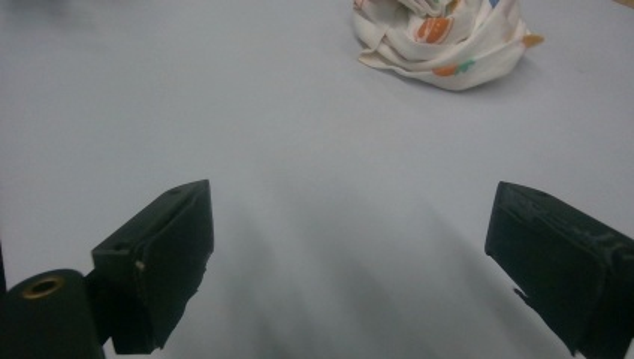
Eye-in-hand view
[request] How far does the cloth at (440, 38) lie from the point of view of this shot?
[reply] 18.8 centimetres
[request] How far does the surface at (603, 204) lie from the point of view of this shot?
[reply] 16.1 centimetres
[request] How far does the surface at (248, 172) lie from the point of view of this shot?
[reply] 16.3 centimetres
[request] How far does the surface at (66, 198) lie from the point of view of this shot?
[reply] 14.9 centimetres
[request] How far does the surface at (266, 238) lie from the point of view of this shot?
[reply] 14.1 centimetres
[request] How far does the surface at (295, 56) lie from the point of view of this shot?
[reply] 22.7 centimetres
